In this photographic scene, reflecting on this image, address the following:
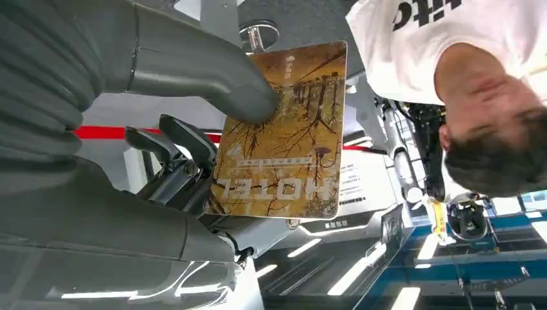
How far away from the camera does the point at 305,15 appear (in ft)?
6.535

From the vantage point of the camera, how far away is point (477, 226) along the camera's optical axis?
1.676 metres

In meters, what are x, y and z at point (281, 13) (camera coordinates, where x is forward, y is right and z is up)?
(1.900, 0.053, 0.986)

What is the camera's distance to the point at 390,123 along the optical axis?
1757 mm

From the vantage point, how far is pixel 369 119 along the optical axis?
10.920 feet

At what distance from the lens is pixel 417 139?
5.831 feet

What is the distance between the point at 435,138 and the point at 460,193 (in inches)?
13.66

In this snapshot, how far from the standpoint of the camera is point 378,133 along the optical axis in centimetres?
328.0

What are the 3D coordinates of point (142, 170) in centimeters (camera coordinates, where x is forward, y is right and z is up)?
(371.8, -175.0, -17.1)

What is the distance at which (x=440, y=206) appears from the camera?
66.93 inches

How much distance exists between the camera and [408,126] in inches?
70.19

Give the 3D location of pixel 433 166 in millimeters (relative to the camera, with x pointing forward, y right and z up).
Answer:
(1678, 964, -54)

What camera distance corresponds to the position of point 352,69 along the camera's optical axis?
10.386 feet

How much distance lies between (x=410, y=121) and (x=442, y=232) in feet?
2.333
